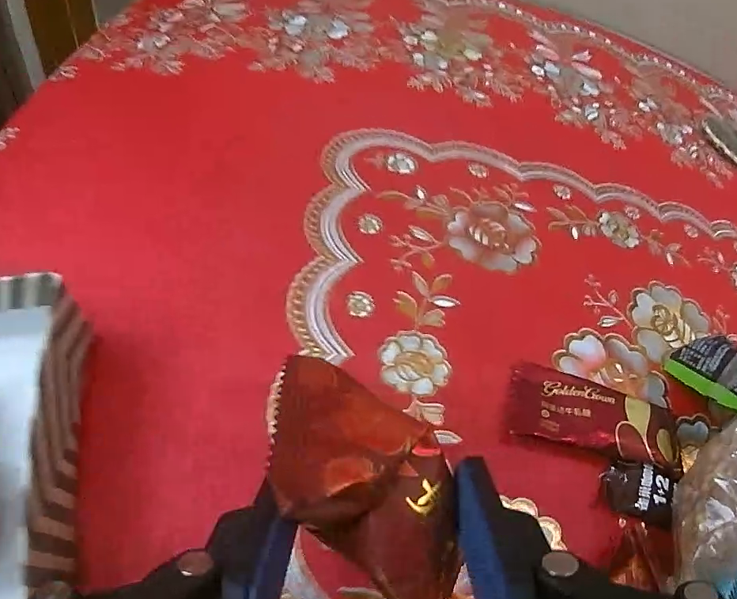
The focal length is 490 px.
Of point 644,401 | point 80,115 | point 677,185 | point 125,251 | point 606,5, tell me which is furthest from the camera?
point 606,5

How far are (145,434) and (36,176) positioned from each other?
0.559ft

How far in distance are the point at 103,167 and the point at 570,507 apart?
27.2 centimetres

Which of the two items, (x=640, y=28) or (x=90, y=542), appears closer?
(x=90, y=542)

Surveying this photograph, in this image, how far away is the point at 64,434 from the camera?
135 millimetres

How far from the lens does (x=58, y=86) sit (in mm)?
266

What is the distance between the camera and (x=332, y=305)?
195 millimetres

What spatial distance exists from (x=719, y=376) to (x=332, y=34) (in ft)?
1.08

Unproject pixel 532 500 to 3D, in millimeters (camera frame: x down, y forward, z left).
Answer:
(73, 160, -60)

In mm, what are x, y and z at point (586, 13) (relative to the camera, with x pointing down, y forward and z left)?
(-334, 446, -245)

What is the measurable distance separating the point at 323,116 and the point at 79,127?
149 mm

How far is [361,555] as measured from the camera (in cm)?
9.8

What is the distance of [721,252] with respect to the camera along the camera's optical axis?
0.848 feet

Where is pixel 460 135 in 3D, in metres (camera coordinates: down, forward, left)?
(-0.096, 0.269, -0.053)

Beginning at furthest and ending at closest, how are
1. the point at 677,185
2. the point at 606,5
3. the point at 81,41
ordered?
the point at 81,41
the point at 606,5
the point at 677,185

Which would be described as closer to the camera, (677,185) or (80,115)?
(80,115)

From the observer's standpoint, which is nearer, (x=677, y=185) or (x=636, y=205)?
(x=636, y=205)

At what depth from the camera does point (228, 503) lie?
0.15m

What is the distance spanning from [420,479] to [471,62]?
1.047 ft

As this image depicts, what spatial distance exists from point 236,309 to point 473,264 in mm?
105

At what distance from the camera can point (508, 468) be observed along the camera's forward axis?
0.17 metres

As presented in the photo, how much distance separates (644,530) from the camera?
152 mm

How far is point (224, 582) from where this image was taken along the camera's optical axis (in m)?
0.07
